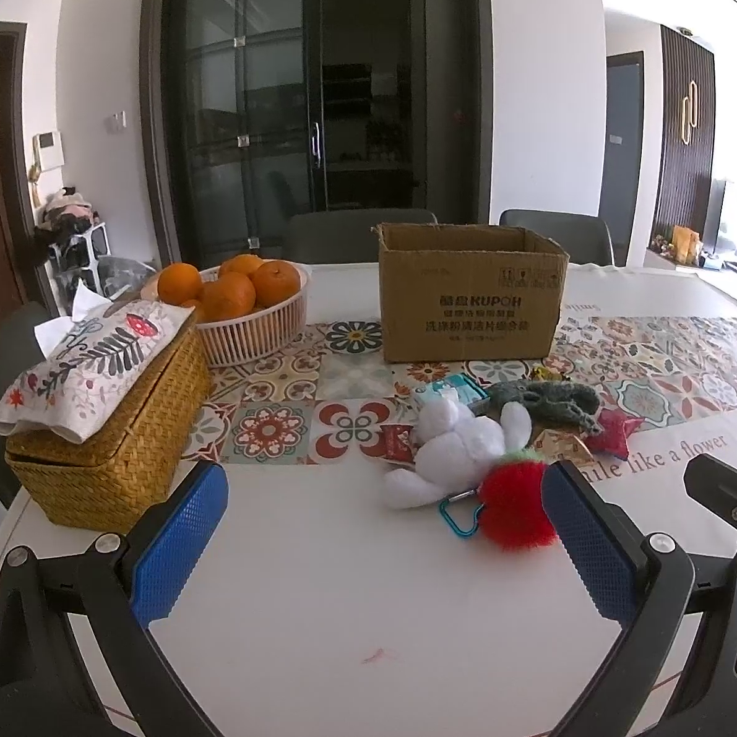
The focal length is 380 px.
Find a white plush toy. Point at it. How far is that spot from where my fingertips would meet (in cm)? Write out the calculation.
Where the fingertips would meet: at (383, 454), depth: about 13.1 cm
White plush toy: at (462, 447), depth: about 30.1 cm
Ahead = object depth - fingertip depth = 30.1 - 13.1 = 17.0 cm
Right of the fingertips: about 6.4 cm
Down from the fingertips: about 4.0 cm
Straight-line distance = sqrt(ahead^2 + right^2 + down^2) = sqrt(17.0^2 + 6.4^2 + 4.0^2) = 18.6 cm
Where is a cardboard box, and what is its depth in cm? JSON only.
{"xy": [462, 293], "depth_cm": 44.1}
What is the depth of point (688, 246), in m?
2.079
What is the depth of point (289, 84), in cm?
132.6
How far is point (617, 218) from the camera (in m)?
2.719
